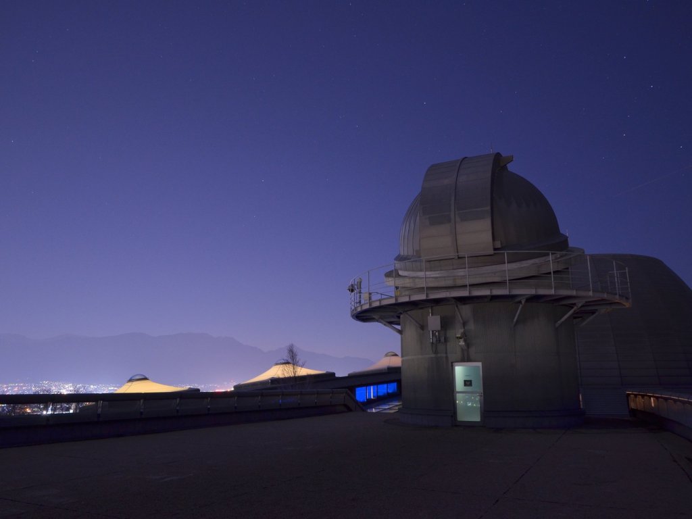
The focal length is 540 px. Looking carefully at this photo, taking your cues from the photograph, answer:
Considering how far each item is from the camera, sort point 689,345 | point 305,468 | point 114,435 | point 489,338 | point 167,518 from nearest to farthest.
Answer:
1. point 167,518
2. point 305,468
3. point 114,435
4. point 489,338
5. point 689,345

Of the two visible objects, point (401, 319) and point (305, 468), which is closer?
point (305, 468)

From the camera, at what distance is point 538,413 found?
19578mm

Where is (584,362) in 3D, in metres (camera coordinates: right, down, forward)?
(19.72, 8.53, 44.34)

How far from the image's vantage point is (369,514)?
22.5 feet

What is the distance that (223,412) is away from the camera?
20125 mm

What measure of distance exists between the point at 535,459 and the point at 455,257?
10.0 m

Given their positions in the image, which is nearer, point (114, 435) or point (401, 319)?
point (114, 435)

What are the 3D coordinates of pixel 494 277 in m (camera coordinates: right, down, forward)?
(5.60, 0.68, 20.22)

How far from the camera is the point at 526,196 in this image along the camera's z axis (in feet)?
71.8

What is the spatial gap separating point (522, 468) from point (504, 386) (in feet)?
32.0

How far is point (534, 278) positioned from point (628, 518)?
49.2 feet

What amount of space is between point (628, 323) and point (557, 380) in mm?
31144

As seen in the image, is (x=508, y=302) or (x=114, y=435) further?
(x=508, y=302)

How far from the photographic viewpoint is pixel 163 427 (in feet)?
57.0

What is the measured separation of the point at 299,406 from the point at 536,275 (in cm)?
1193

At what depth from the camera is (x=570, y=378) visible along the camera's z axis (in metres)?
21.0

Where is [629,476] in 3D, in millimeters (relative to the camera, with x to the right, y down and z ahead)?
(5065, 3882, 9570)

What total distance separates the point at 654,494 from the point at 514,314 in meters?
12.4

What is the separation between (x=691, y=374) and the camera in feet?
141

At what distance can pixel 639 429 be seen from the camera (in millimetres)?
18703

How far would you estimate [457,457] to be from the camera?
11.8 m

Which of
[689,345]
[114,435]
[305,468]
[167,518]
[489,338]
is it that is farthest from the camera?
[689,345]
